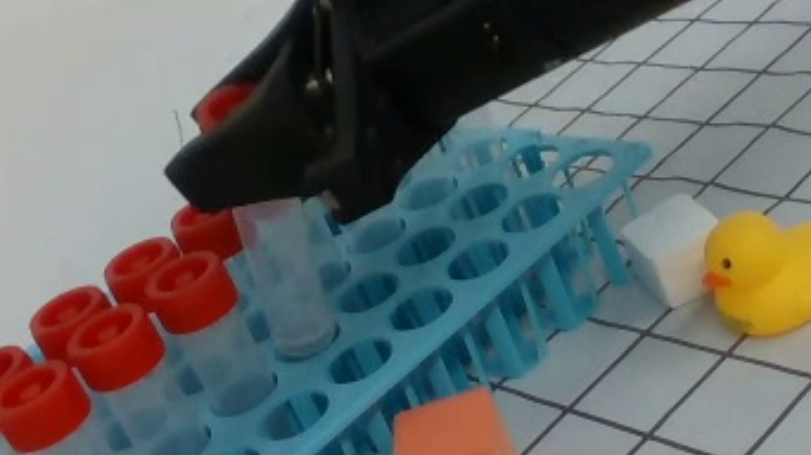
Suppose the camera faces due south. Is the test tube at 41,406 on the west or east side of the white cube at 667,238?
East
If the two vertical halves of the frame changed places, would the test tube be found to the right of the centre line?
Yes
If rows were numbered upward starting from the bottom edge, which of the test tube or the white cube at 667,238 would be in a higher-numbered row?
The white cube
To move the white cube at 667,238 to the centre of the picture, should it be slid left or right?
Left
